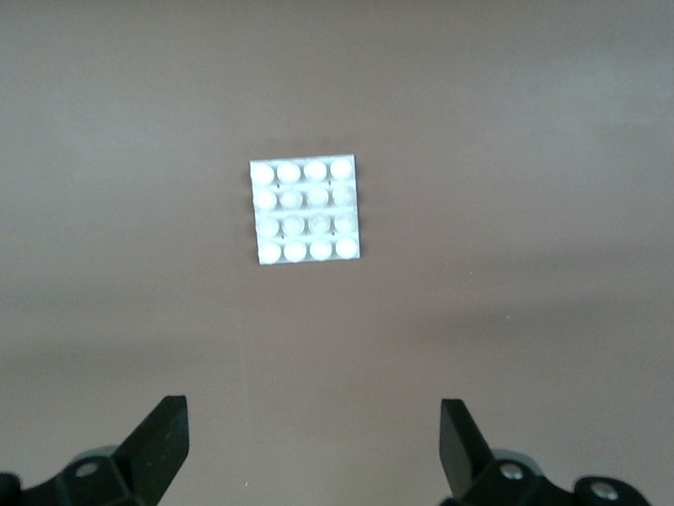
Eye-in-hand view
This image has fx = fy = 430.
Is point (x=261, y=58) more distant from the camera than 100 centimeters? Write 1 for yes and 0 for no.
0
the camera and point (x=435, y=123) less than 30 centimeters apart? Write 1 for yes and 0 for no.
0
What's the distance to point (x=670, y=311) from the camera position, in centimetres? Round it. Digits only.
56
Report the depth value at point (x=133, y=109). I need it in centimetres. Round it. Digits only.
52
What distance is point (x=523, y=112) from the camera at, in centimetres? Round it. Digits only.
52
